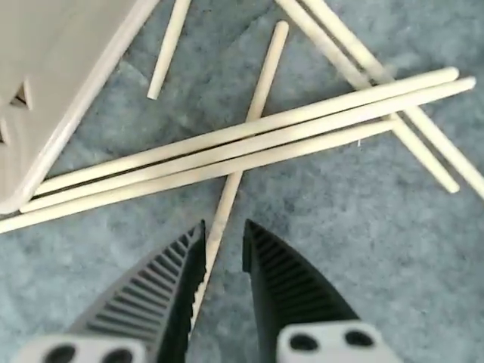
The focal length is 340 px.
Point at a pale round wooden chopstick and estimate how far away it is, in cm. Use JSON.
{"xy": [352, 100], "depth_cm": 12.9}
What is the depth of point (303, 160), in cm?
13.8
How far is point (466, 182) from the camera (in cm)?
13.3
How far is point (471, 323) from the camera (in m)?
0.143
